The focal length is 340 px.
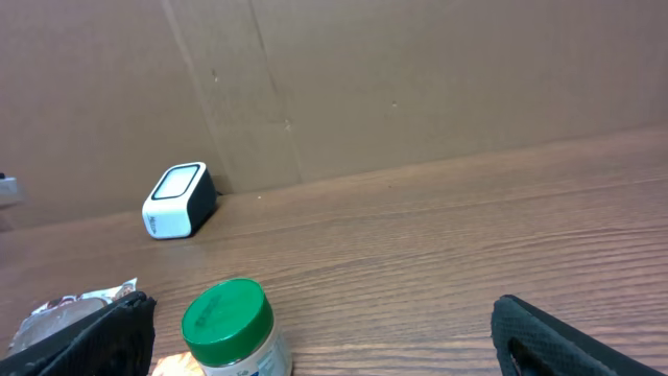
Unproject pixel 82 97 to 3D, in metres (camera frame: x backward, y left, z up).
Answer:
(-0.635, 0.470, 0.168)

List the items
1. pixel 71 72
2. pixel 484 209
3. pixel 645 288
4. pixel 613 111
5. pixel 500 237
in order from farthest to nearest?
pixel 71 72 → pixel 613 111 → pixel 484 209 → pixel 500 237 → pixel 645 288

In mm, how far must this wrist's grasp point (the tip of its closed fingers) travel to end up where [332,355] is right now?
233

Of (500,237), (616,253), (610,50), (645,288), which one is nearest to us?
(645,288)

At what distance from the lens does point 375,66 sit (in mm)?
553

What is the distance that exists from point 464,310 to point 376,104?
374mm

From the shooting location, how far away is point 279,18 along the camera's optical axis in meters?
0.535

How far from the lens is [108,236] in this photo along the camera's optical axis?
640 mm

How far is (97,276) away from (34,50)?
429mm

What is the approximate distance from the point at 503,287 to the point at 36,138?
0.876 metres

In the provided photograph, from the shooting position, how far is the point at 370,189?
56.9cm

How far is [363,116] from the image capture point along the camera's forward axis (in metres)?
0.593

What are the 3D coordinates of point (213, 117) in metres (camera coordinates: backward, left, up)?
(-0.623, 0.217, 0.127)

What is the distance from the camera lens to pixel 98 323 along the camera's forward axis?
7.4cm

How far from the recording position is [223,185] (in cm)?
68.7

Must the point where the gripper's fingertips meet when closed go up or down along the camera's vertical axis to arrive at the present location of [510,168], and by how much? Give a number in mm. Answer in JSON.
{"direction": "up", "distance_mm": 63}

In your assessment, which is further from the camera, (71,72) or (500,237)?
(71,72)

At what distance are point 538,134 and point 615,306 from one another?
14.54 inches

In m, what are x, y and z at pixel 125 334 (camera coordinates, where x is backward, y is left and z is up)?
(-0.082, 0.050, -0.036)

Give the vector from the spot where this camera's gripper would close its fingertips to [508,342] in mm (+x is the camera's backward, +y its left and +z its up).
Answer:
(9, -45, -5)

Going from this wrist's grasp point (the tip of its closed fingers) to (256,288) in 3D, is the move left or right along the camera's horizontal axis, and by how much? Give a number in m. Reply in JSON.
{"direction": "left", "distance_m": 0.060}

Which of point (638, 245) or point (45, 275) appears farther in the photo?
point (45, 275)

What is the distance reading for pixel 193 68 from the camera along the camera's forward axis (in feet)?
1.921

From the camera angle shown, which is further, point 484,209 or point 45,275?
point 45,275

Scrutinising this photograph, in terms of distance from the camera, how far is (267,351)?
0.252 metres

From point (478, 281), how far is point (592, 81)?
16.41 inches

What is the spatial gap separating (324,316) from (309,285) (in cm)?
5.3
